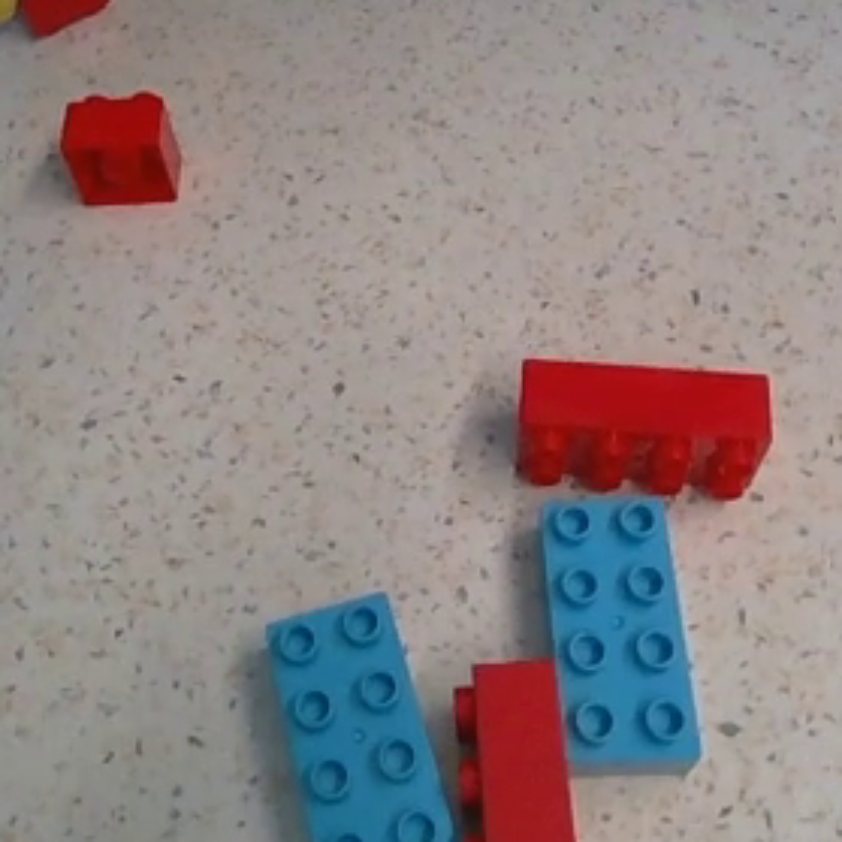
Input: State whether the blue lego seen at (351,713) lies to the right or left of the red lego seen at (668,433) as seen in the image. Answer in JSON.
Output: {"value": "left"}
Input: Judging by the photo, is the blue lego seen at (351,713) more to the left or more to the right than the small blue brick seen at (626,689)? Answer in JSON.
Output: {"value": "left"}
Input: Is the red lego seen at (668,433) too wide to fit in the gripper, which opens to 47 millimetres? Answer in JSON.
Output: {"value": false}
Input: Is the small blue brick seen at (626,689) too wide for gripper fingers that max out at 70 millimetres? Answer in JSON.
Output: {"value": false}
